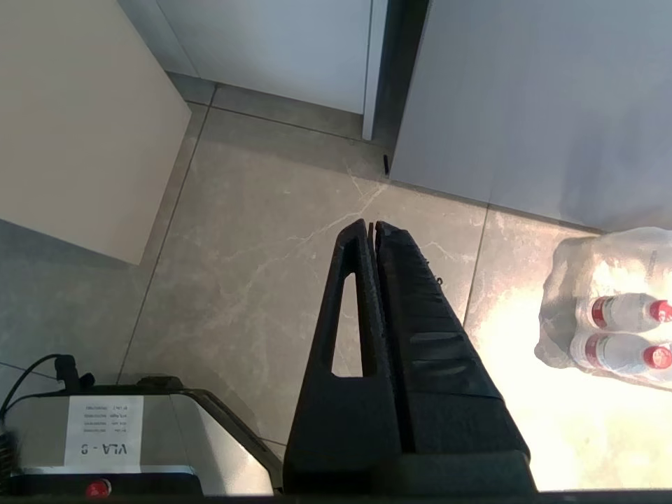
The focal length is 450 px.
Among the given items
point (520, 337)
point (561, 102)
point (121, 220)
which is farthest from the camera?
point (520, 337)

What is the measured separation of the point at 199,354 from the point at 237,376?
8.0 centimetres

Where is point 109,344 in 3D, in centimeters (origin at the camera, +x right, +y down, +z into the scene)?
(-41.6, 16.9, 81.9)

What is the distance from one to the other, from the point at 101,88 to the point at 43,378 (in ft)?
1.820

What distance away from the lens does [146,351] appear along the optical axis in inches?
32.21

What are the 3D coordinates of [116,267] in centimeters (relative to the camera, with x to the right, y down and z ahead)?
(-41.3, 3.0, 84.1)

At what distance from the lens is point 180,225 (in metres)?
0.853

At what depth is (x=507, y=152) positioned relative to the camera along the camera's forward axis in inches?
24.63

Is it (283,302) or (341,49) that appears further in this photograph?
(283,302)

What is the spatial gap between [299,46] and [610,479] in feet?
2.864

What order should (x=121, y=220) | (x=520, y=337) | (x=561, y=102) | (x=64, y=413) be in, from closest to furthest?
(x=561, y=102) < (x=64, y=413) < (x=121, y=220) < (x=520, y=337)

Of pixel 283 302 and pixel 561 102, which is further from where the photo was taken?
pixel 283 302

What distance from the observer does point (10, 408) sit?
0.592 metres

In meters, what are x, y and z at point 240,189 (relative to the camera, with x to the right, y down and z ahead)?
(-0.183, -0.119, 0.859)

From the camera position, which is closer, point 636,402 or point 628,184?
point 628,184

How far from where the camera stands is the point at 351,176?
2.807ft

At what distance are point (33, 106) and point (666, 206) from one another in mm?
829

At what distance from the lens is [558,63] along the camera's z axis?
436mm

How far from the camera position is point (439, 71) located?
496 millimetres

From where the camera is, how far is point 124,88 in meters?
0.620

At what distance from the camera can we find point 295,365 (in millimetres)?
809

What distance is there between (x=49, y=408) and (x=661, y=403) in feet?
3.176

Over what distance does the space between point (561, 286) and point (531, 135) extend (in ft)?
1.172
